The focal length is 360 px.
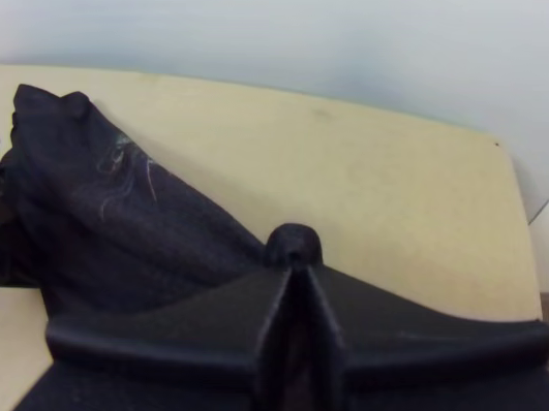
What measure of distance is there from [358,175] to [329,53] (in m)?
0.231

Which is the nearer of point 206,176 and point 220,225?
point 220,225

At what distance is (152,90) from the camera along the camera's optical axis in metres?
0.546

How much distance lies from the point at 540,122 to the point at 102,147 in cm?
74.5

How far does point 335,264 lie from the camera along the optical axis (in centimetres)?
37.1

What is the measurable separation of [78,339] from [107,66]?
74.8 cm

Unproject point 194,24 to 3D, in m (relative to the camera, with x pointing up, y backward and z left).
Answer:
(0.305, -0.539, 0.141)

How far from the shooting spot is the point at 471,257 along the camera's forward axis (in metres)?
0.371

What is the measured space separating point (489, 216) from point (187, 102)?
0.469 m

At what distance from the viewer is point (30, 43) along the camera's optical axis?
0.615 metres

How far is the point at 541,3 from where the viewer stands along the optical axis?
0.361 meters

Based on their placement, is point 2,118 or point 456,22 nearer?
point 456,22

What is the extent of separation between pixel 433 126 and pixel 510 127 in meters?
0.210

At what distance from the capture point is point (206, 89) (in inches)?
21.52

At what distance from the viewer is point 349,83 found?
1.886ft

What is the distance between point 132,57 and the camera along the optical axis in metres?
0.614

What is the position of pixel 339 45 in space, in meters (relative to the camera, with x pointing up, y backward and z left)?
(0.256, -0.524, -0.102)

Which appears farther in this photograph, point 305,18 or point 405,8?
point 305,18

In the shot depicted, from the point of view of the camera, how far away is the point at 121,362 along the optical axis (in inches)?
1.55

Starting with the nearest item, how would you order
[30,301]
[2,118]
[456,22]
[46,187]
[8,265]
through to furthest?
[8,265], [30,301], [46,187], [456,22], [2,118]

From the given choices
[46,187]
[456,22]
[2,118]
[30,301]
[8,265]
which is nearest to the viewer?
[8,265]

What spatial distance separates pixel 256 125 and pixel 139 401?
0.479m

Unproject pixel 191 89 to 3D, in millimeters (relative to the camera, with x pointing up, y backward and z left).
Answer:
(186, -545, 137)
